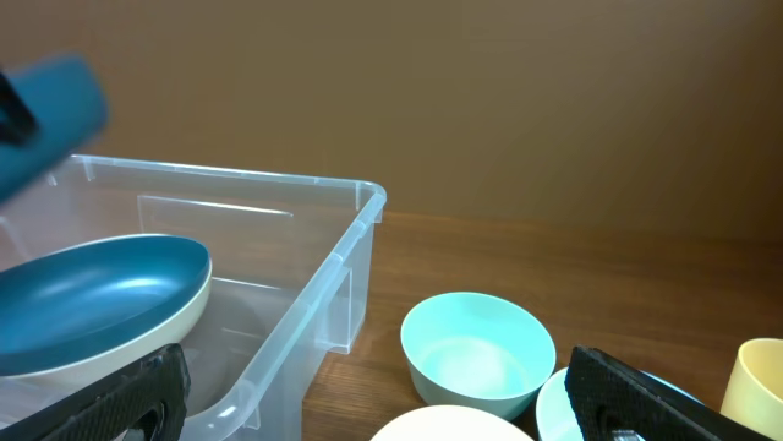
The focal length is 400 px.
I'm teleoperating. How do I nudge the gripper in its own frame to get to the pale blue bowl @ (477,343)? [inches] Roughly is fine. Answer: Go 3 inches to the right, 7 inches down and 8 inches forward.
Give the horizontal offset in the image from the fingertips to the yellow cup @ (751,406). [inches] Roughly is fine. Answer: It's 9 inches to the right.
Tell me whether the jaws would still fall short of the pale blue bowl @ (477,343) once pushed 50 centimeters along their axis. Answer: no
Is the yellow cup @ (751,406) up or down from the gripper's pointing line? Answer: For pointing at the yellow cup @ (751,406), the required vertical shift in the gripper's own frame is down.
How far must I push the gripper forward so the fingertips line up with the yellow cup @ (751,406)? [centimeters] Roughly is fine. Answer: 10 centimeters forward.
